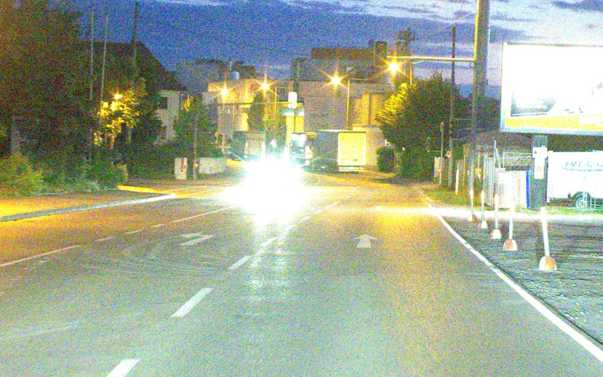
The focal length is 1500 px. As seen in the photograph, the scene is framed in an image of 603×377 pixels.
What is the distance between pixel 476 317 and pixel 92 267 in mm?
6719

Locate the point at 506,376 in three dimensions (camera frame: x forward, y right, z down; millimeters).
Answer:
(10598, 1446, 1319)

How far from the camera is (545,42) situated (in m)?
47.4

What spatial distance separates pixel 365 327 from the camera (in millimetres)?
13187

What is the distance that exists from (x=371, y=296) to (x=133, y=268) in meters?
4.69

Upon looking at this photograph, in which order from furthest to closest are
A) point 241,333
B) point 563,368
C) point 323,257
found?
1. point 323,257
2. point 241,333
3. point 563,368

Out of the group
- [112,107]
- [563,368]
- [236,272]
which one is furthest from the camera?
[112,107]

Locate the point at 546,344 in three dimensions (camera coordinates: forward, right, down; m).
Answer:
(12.35, 2.01, 1.28)

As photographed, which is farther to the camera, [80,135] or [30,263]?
[80,135]

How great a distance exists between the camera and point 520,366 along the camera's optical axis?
1105 cm

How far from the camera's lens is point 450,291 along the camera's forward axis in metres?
17.0

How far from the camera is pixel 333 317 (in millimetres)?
14079

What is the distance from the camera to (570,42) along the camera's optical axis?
47.5 metres

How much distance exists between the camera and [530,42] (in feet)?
156

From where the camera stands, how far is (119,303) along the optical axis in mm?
15087

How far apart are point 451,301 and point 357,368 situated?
5.33 m

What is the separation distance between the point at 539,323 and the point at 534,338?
1.14 metres

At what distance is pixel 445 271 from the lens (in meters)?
20.3

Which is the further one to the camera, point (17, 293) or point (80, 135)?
point (80, 135)

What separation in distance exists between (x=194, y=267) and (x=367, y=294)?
419cm

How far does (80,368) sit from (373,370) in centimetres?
204

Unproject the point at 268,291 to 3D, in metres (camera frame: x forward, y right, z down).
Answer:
(16.55, -0.36, 1.12)
